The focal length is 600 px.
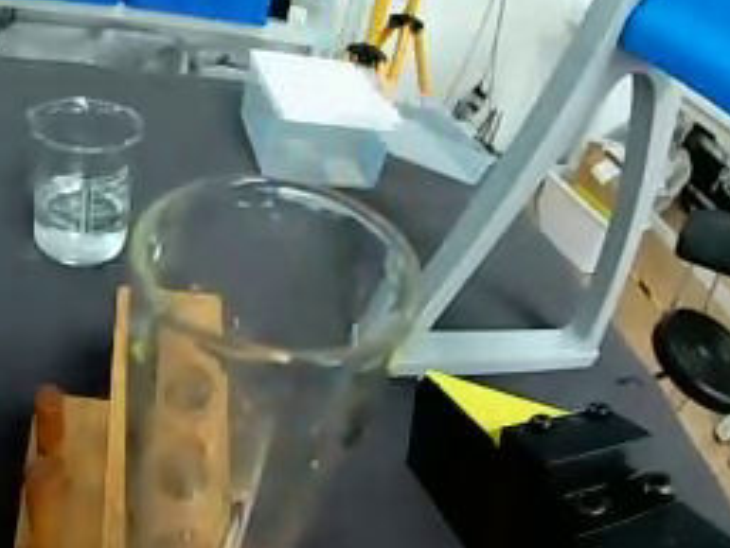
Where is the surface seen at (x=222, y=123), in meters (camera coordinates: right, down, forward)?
(-0.127, -0.136, 0.520)

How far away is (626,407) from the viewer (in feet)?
1.208

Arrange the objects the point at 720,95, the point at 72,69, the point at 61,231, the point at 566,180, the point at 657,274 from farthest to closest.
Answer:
the point at 657,274 > the point at 566,180 > the point at 72,69 > the point at 61,231 > the point at 720,95

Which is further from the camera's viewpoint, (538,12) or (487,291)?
(538,12)

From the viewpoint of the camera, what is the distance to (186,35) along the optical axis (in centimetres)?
195.2

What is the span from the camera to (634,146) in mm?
300

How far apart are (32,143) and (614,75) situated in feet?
0.973

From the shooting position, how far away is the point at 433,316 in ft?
1.048

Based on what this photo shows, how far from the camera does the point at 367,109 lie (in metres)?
0.474

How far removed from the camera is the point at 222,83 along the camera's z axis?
1.960 ft

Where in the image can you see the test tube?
(234, 418)

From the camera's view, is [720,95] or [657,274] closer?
[720,95]

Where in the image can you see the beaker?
[80,174]

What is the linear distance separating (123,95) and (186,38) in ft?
5.383

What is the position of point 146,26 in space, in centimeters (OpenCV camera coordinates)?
(-74.8, -86.5, 186.9)

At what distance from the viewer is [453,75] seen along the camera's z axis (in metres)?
2.538

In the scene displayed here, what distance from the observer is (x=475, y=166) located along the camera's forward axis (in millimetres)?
538

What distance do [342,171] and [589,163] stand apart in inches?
73.82

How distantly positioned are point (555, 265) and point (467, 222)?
21.8 cm
